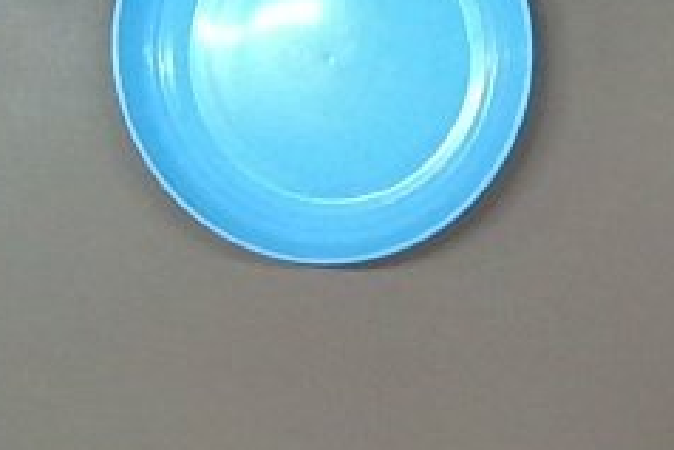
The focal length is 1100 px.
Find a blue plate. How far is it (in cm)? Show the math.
Position in the image: (324, 29)
Endpoints: (114, 49), (530, 49)
Size in the image = 530 - 114 = 416 px
Real size ≈ 19.8 cm
Depth = focal length · real size / size in the image = 1100 · 19.8 / 416 = 52.4 cm
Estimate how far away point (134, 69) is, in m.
0.521
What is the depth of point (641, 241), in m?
0.548
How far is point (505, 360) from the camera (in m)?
0.559
